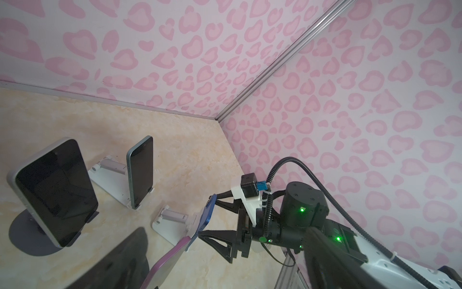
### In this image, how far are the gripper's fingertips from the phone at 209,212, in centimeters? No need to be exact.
24 cm.

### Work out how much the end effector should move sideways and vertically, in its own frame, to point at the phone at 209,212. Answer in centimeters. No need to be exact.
Left: 3 cm / down: 17 cm.

